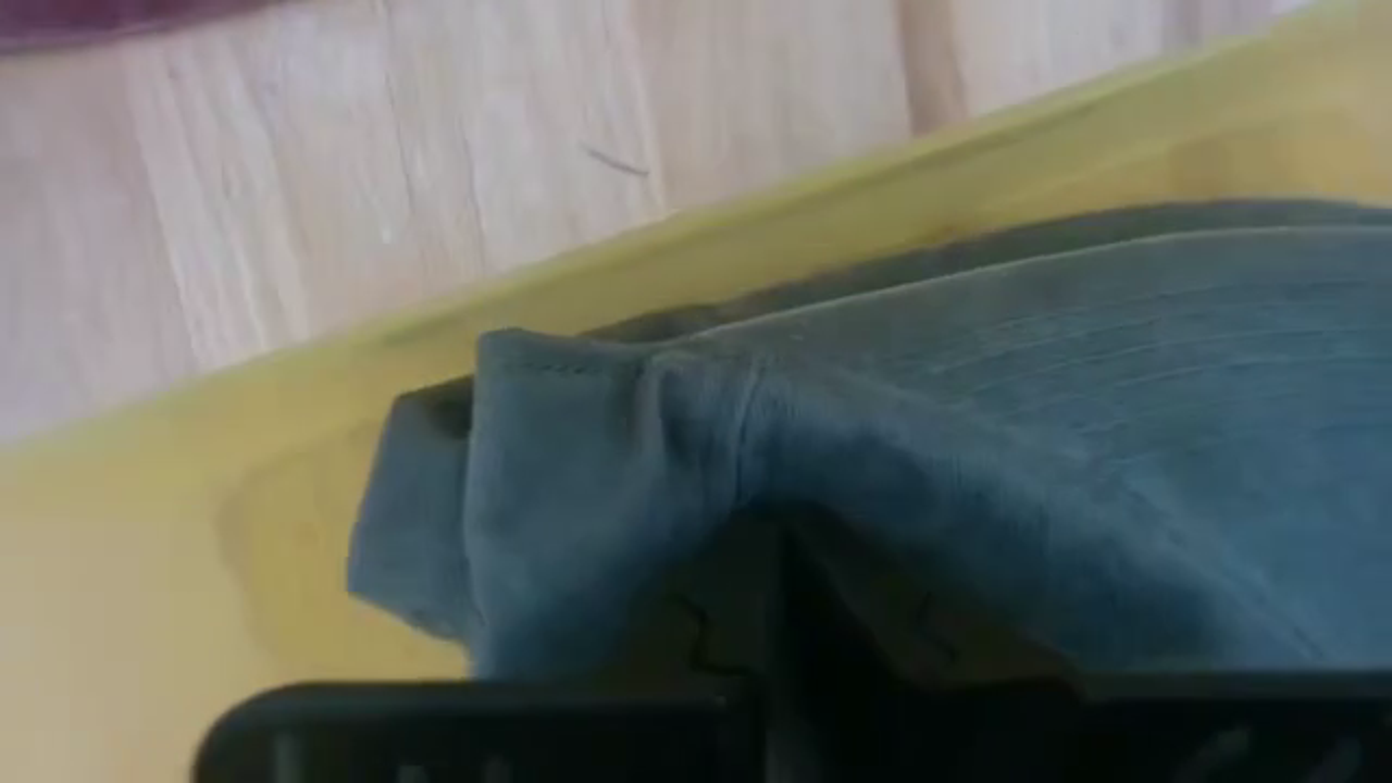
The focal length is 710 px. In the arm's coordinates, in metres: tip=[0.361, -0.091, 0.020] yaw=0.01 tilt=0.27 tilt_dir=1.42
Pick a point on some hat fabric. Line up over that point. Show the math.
Hat fabric: pixel (914, 436)
Going straight down, the gripper lands at: (748, 485)
Offset right in the image ≈ 0.019 m
Offset up in the image ≈ 0.014 m
Image right, in the arm's axes = (cos(yaw), sin(yaw)) = (cos(0.01), sin(0.01)) = (1.000, 0.010)
Image up, in the arm's axes = (-sin(yaw), cos(yaw)) = (-0.010, 1.000)
Move = offset right × image right + offset up × image up = 0.019 × (1.000, 0.010) + 0.014 × (-0.010, 1.000) = (0.019, 0.014) m
New position = tip + move = (0.361, -0.091) + (0.019, 0.014) = (0.380, -0.077) m
Distance to move = √(0.019² + 0.014²) = 0.024 m
Lined up before moving (within 0.02 m)? 0.024 ≥ 0.02, so no
